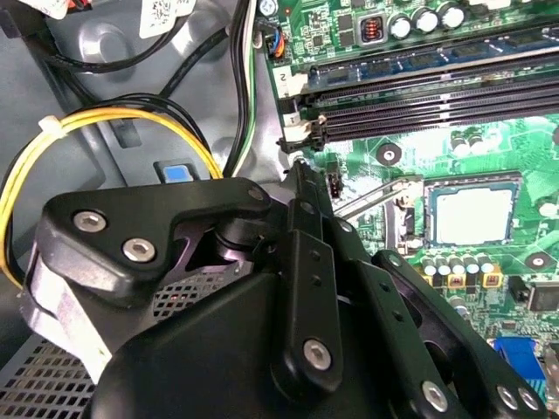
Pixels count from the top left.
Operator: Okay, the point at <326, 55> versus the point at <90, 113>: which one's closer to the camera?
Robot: The point at <90, 113> is closer.
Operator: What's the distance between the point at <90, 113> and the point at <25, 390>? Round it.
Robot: Close to 0.10 m.
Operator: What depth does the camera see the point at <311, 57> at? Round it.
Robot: Roughly 0.15 m.
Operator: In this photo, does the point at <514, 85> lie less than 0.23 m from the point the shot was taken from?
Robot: yes
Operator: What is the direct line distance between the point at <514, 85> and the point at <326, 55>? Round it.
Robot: The distance is about 0.08 m.
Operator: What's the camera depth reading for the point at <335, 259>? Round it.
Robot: Maybe 0.11 m.
